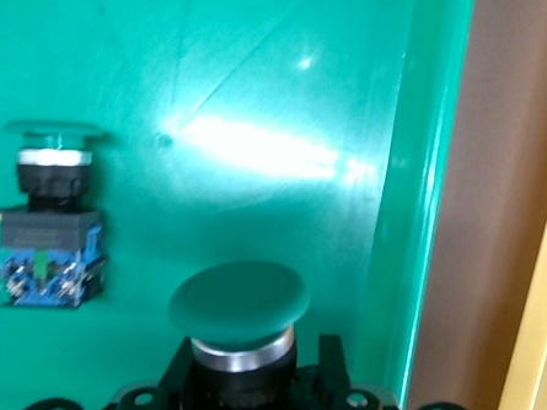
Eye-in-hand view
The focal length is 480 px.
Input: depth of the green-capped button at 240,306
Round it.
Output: Roughly 14 centimetres
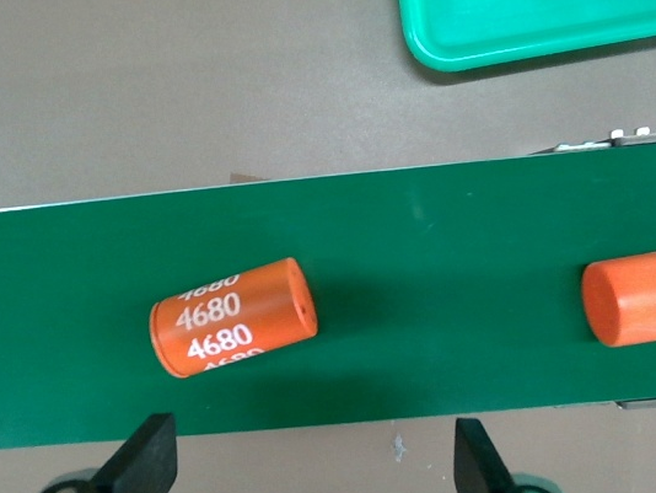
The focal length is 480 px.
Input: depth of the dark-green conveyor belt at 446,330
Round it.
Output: Roughly 27 centimetres
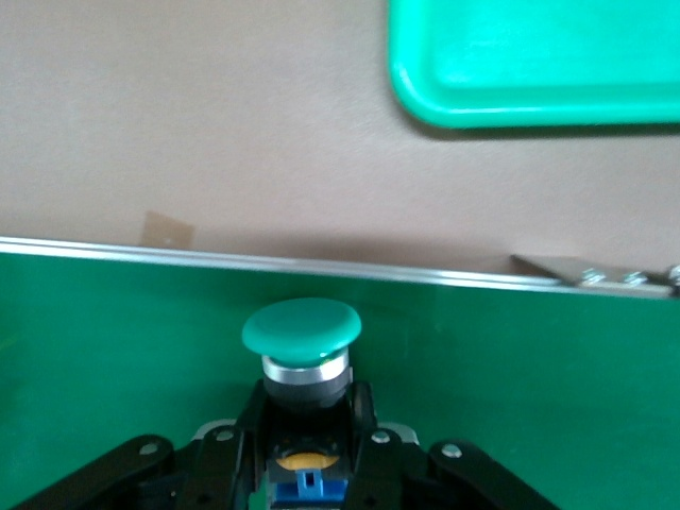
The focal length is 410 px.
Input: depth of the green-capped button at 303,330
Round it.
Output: Roughly 13 centimetres
